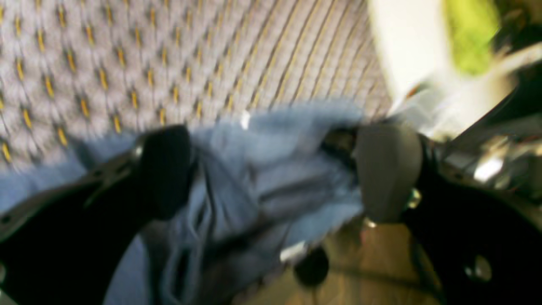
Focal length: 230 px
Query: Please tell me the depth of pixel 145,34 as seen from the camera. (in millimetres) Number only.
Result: 225
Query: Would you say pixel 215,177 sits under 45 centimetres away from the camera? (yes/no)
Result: yes
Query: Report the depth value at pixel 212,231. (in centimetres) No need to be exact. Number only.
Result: 21
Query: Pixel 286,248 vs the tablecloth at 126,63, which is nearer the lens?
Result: tablecloth at 126,63
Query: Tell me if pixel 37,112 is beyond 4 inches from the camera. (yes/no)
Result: yes
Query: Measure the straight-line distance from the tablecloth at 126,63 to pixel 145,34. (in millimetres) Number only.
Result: 37
